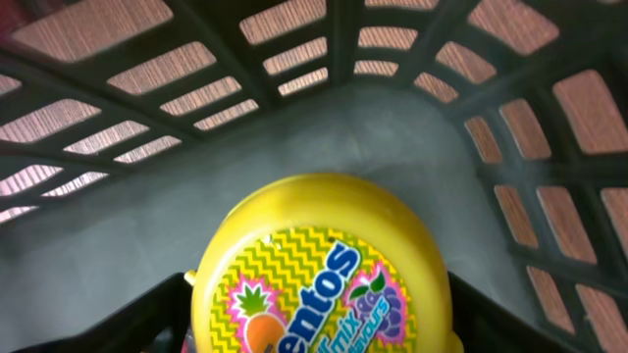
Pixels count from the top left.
- Report the depth value at the spot at (235, 231). (Unit: mm) Answer in JSON.
- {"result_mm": 62}
- how far away is the spot at (425, 130) from the camera in this shot
(Unit: mm) Answer in JSON.
- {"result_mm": 143}
- How far off is the spot at (172, 293) from whoever took this picture (mm)? Answer in JSON.
- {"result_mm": 83}
- Is it the spot at (138, 201) or the spot at (569, 100) that's farther from the camera? Answer in JSON.
- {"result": "spot at (138, 201)"}
- Am I right that the spot at (459, 49) is closer to the camera than the spot at (416, 67), or not? Answer in JSON.
- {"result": true}
- How far apart, point to point, are the spot at (172, 293) and the spot at (569, 100) (mm)? Answer in JSON.
- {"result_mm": 112}
- Report the point-to-point distance between the spot at (416, 67) and the spot at (459, 49). (Unit: mm) Answer in JSON.
- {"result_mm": 21}
